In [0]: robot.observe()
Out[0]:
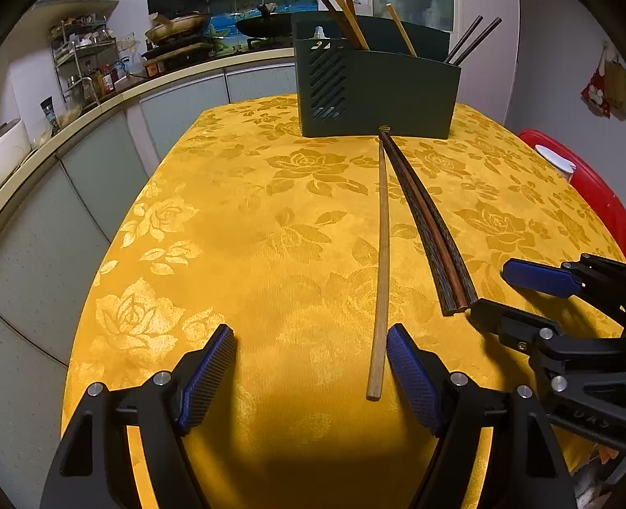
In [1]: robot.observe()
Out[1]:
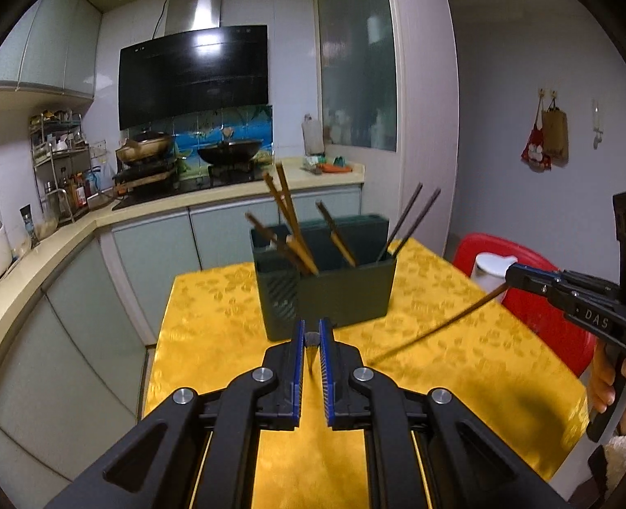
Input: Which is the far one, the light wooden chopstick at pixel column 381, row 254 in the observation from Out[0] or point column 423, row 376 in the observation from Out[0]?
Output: light wooden chopstick at pixel column 381, row 254 in the observation from Out[0]
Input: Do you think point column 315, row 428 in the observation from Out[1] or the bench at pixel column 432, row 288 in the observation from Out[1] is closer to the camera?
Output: point column 315, row 428 in the observation from Out[1]
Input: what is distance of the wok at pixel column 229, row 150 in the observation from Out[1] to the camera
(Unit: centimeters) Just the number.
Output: 97.4
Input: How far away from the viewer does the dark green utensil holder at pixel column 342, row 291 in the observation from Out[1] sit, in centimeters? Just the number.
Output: 36.4
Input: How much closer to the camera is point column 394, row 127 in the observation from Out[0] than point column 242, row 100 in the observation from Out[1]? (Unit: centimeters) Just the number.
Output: 84.7
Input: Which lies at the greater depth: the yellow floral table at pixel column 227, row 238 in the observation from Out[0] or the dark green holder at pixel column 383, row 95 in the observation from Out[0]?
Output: dark green holder
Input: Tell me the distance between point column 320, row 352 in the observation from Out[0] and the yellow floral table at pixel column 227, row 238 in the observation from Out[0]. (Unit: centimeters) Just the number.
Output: 10.6
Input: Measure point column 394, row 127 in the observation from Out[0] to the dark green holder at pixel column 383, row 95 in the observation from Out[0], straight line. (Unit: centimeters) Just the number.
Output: 4.9
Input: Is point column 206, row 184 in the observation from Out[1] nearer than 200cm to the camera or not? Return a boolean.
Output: true
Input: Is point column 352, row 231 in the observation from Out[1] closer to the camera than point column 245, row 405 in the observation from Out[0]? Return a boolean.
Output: false
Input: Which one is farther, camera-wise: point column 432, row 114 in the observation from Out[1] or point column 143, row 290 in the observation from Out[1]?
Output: point column 143, row 290 in the observation from Out[1]
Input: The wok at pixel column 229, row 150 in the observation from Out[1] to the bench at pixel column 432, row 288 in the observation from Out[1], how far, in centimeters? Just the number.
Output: 93.2
